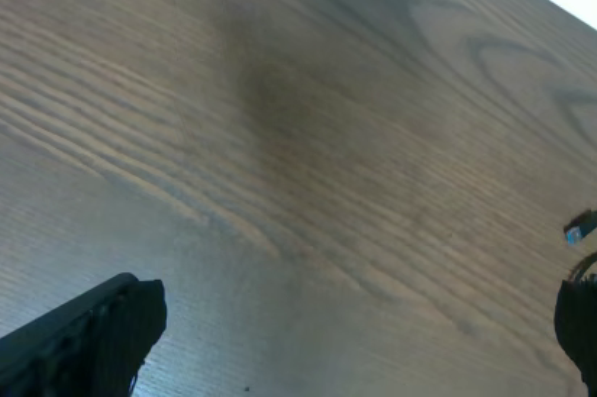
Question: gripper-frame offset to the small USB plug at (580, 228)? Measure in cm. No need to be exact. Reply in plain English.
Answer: Go 21 cm to the right, 21 cm down and 30 cm forward.

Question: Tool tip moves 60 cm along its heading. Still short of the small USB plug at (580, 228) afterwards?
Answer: nope

